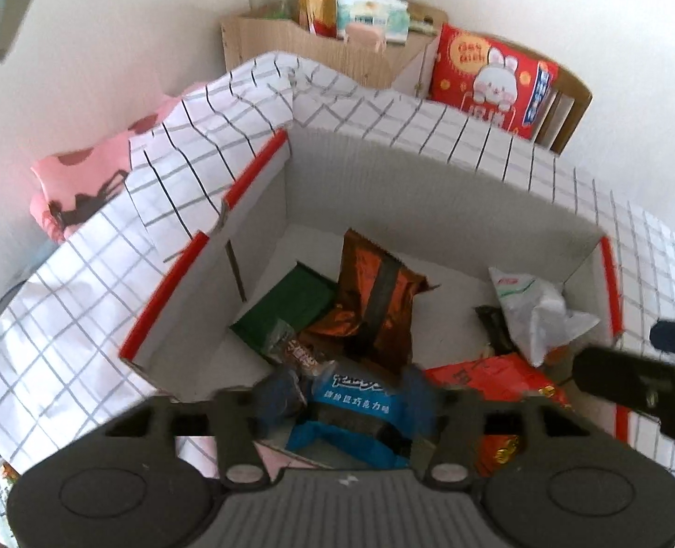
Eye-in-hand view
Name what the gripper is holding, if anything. Nothing clearly visible
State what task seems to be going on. Picking or sorting packaged snacks
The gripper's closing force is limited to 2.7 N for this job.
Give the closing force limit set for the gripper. 2.7 N
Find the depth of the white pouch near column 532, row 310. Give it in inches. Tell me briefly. Its depth is about 7.6 inches.
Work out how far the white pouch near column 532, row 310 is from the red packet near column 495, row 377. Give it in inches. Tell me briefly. It comes to 2.0 inches.
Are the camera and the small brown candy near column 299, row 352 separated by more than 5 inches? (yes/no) yes
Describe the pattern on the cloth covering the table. It is white with a grid of thin dark lines.
